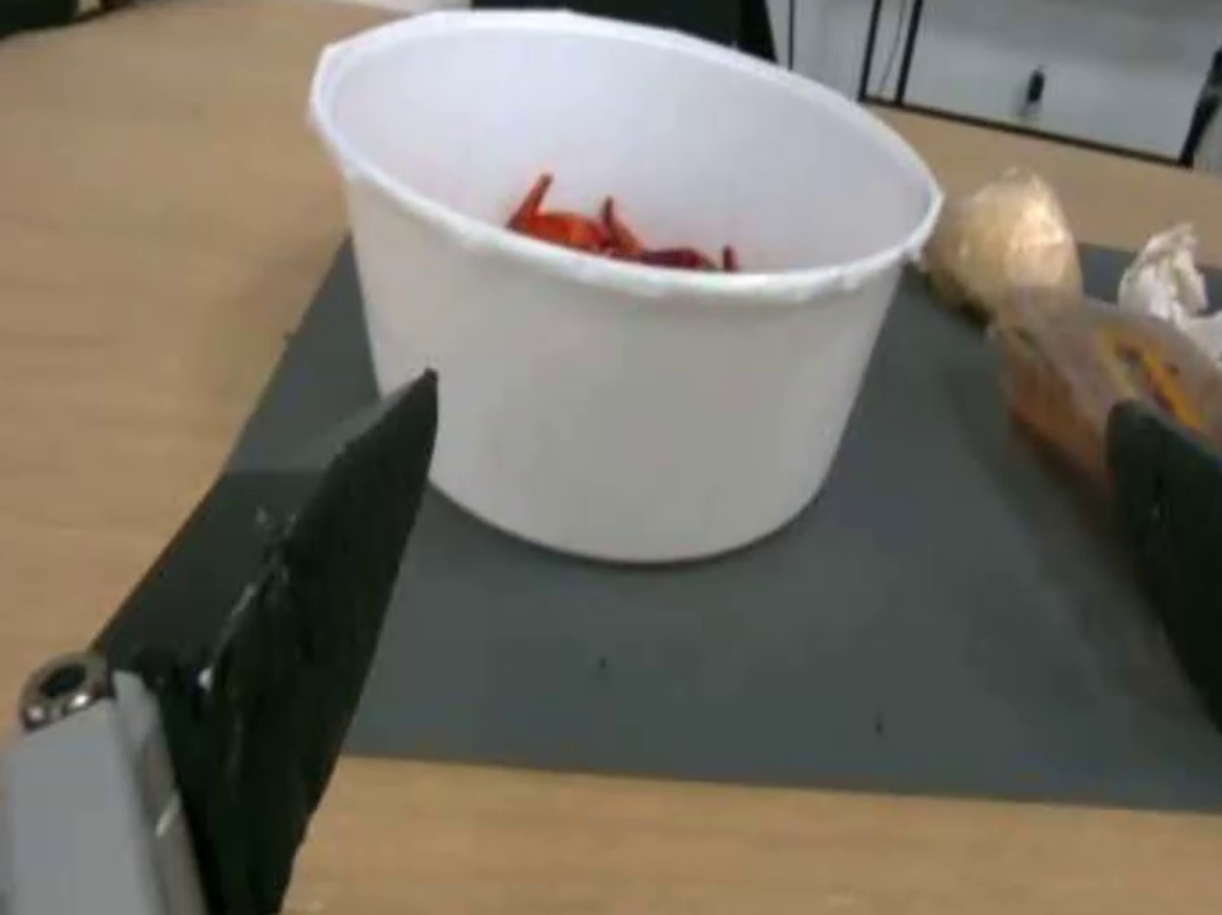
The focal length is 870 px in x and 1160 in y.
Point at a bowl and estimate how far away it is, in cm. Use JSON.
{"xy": [640, 413], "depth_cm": 25.3}
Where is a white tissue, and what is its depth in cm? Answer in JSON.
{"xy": [1162, 285], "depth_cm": 50.8}
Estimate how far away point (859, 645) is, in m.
0.287
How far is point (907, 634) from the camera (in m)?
0.296
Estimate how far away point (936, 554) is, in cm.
32.9
